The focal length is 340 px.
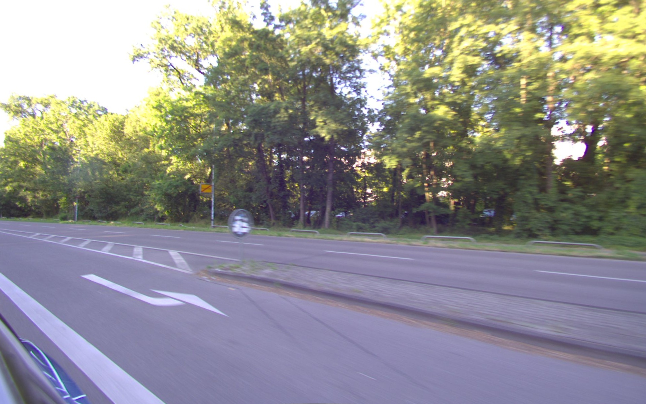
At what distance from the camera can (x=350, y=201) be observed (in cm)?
3574

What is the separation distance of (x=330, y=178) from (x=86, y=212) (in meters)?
34.3

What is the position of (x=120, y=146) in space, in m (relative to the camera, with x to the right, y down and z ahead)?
(-26.51, -7.11, 45.20)

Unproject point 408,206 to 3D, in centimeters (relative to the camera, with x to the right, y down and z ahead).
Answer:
(810, 50, 3005)

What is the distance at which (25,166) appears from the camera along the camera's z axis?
55.4 metres

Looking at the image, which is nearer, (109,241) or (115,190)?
(109,241)

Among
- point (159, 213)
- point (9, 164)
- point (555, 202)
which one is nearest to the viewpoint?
point (555, 202)

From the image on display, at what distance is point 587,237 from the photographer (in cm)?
1338

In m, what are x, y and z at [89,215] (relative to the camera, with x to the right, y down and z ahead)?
(-27.57, 1.74, 40.44)

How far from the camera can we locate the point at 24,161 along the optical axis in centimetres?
5414

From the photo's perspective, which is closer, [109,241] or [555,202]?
[555,202]

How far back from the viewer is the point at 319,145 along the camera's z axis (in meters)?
20.6

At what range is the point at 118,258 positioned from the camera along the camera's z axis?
10.2 meters

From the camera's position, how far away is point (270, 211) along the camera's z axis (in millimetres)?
29298

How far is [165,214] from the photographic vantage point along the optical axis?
99.8ft

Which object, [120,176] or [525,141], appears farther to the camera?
[120,176]

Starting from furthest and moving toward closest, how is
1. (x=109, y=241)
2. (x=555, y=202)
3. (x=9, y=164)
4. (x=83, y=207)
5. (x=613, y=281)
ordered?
(x=9, y=164) → (x=83, y=207) → (x=109, y=241) → (x=555, y=202) → (x=613, y=281)

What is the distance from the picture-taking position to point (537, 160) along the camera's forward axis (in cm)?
1401

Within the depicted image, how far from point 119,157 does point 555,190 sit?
50.6m

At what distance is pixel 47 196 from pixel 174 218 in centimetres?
3149

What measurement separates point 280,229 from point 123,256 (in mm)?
14222

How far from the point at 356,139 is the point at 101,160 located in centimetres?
4105

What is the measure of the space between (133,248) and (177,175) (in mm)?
16790
